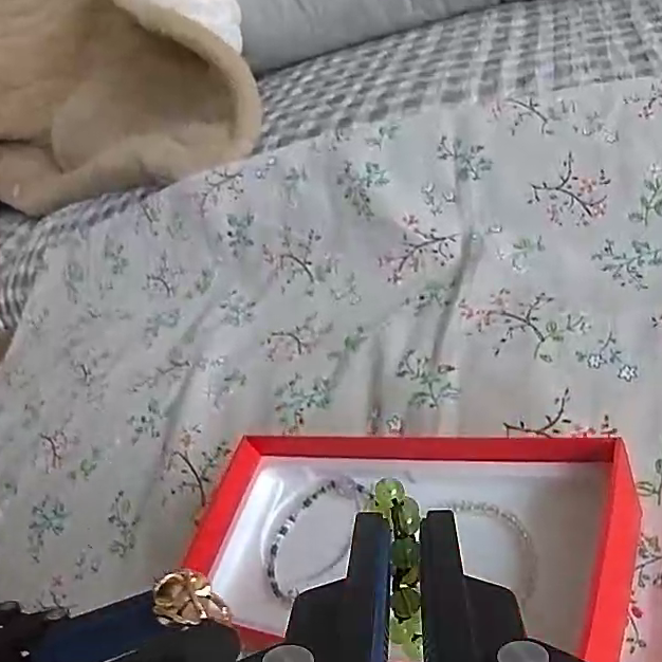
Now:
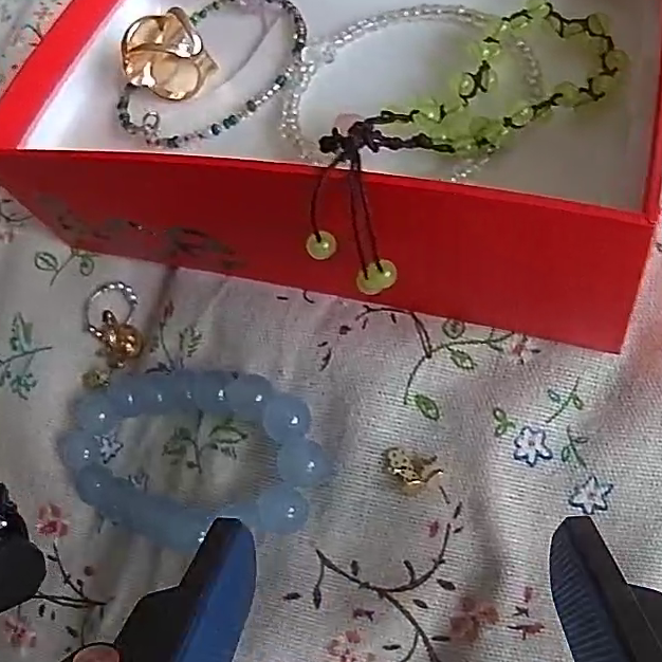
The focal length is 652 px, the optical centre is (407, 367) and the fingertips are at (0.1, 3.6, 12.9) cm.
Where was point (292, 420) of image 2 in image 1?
out of view
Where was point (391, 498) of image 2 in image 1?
out of view
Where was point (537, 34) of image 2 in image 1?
[534, 522]
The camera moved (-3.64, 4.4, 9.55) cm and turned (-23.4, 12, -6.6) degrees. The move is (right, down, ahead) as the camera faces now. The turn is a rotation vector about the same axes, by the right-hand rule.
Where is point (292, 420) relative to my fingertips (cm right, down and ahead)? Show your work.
Same point in image 1: out of view, so can't triangulate
Depth: about 15.2 cm
Right of the camera = (x - centre x) * depth / focal length = (292 - 407) * 15.2 / 652 = -2.7 cm
Down from the camera = (y - centre y) * depth / focal length = (420 - 367) * 15.2 / 652 = 1.2 cm
Offset = (right, down, depth) - fingertips = (-2.7, 1.2, 15.2) - (0.1, 3.6, 12.9) = (-2.8, -2.4, 2.3) cm
Between the fingers? no
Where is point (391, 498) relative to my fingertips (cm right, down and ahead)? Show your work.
Same point in image 1: out of view, so can't triangulate
Depth: about 14.9 cm
Right of the camera = (x - centre x) * depth / focal length = (391 - 407) * 14.9 / 652 = -0.4 cm
Down from the camera = (y - centre y) * depth / focal length = (498 - 367) * 14.9 / 652 = 3.0 cm
Offset = (right, down, depth) - fingertips = (-0.4, 3.0, 14.9) - (0.1, 3.6, 12.9) = (-0.5, -0.6, 2.0) cm
Between the fingers? no
